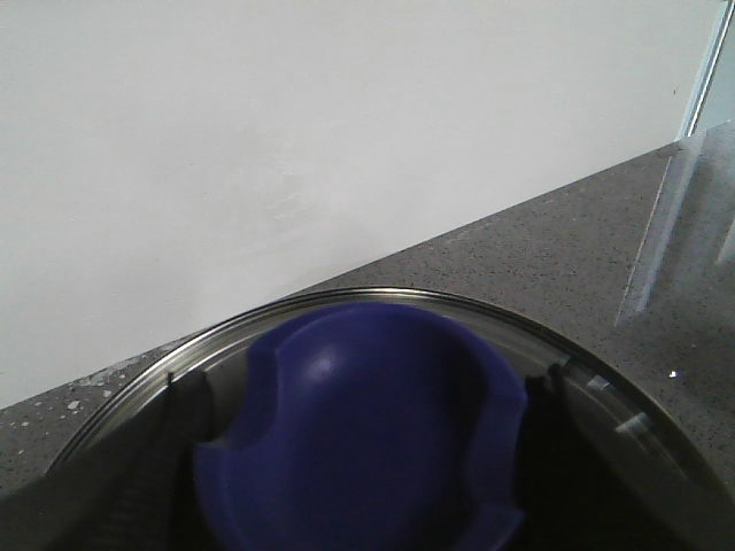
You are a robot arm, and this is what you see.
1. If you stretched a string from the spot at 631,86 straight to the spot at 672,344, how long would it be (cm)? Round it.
From the spot at 631,86 to the spot at 672,344 it is 29 centimeters.
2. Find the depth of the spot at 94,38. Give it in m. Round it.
From the viewpoint of this photo, the spot at 94,38 is 0.29 meters away.
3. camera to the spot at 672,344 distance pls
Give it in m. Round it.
The distance between the lens and the spot at 672,344 is 0.39 meters.
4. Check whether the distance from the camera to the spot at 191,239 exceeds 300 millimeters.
yes
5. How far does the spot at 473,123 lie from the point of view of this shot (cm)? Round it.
The spot at 473,123 sits 47 centimeters from the camera.
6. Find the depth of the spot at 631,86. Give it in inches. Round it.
From the lens, the spot at 631,86 is about 22 inches away.
